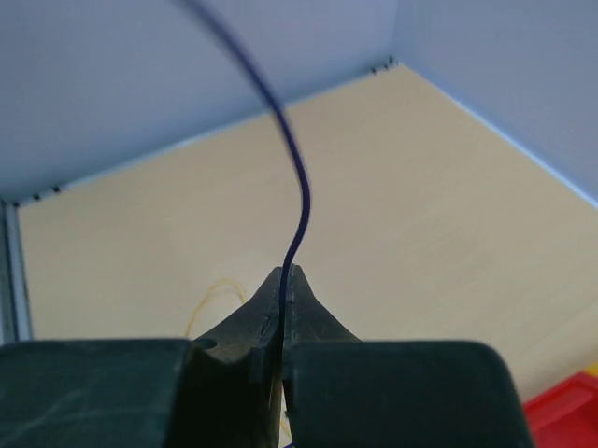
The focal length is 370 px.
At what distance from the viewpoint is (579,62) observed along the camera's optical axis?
449 mm

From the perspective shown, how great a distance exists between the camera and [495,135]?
0.58 metres

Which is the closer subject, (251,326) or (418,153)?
(251,326)

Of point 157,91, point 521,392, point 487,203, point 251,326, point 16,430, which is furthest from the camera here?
point 157,91

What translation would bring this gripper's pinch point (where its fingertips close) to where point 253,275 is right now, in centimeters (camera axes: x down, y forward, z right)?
(4.1, 30.6, -5.3)

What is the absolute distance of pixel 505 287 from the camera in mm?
434

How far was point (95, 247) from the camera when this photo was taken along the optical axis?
0.49 metres

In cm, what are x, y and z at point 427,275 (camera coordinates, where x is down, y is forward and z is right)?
(6.0, 44.6, 15.3)

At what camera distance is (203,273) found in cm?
45.9

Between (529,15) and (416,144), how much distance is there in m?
0.21

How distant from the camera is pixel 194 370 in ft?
0.11

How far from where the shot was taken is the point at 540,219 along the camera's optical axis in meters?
0.49

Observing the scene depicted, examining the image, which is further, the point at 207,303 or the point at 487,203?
the point at 487,203

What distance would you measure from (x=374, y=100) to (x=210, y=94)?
0.920ft

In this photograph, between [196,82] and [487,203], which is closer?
[487,203]

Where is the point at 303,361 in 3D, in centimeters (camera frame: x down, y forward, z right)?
(1.2, 3.3, 0.0)

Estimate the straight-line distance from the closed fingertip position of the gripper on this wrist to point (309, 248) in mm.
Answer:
326

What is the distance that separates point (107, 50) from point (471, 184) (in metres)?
0.53

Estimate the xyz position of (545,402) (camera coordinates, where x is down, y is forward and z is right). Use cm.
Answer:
(16.5, 34.1, 22.8)

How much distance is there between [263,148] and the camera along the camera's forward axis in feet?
1.92

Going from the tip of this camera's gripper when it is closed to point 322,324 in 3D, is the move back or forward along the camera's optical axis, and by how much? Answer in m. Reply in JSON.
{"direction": "back", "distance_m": 0.063}

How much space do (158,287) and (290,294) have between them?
1.265 ft

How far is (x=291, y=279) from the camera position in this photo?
12.5 cm

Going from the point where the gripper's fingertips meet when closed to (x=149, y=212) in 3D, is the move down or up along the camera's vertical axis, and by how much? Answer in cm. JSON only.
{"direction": "up", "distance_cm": 3.9}

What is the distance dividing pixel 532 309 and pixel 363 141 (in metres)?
0.33

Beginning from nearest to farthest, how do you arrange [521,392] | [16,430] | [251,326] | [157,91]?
[16,430]
[251,326]
[521,392]
[157,91]

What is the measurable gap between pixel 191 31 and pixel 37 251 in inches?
14.51
